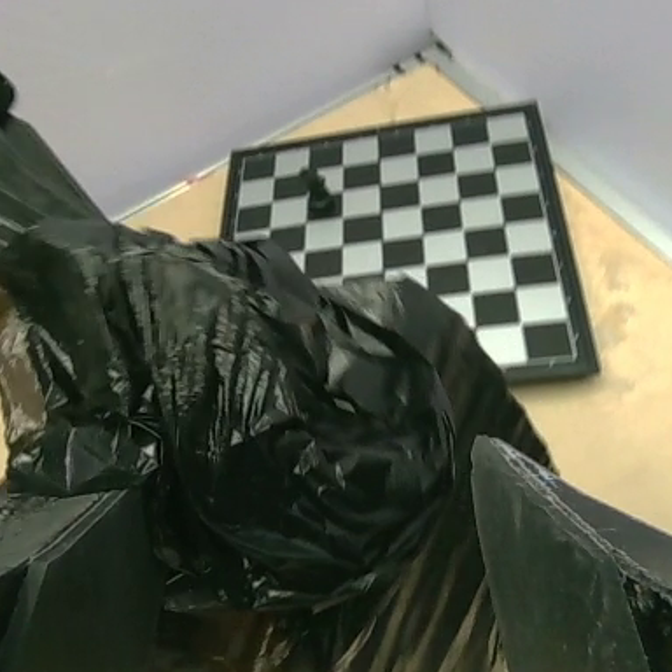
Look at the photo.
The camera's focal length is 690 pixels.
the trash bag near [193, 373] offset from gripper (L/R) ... 24 millimeters left
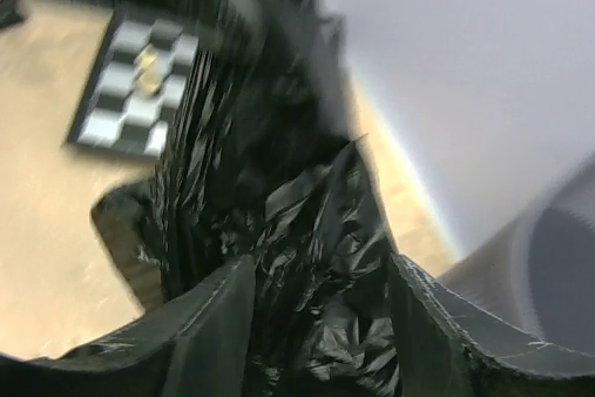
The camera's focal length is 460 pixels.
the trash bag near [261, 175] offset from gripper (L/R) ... 17 millimeters left
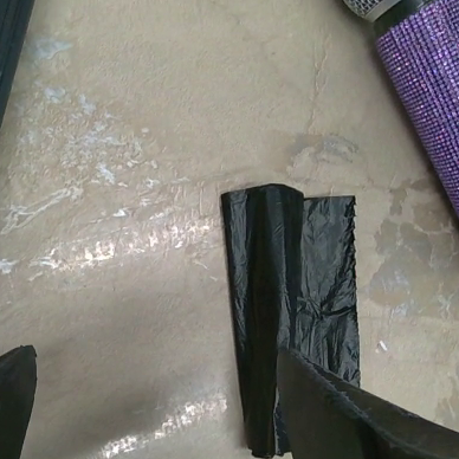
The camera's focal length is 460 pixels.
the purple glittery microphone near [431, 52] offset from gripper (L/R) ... 130 millimeters right
